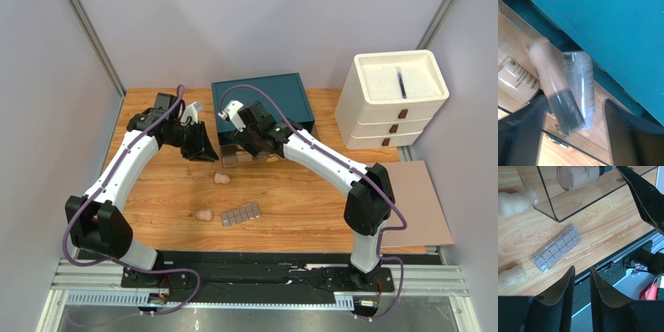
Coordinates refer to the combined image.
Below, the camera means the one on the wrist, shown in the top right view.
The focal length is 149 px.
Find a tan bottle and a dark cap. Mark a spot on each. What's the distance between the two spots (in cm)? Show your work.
Tan bottle: pixel (515, 79), depth: about 16.5 cm
Dark cap: pixel (565, 109), depth: about 15.2 cm
Offset across the image: about 6.5 cm
Depth offset = 16.5 - 15.2 = 1.3 cm
Distance = sqrt(offset across the image^2 + depth offset^2) = sqrt(6.5^2 + 1.3^2) = 6.6 cm
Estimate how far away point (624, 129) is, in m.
0.09
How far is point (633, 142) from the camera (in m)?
0.07
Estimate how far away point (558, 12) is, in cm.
13.9
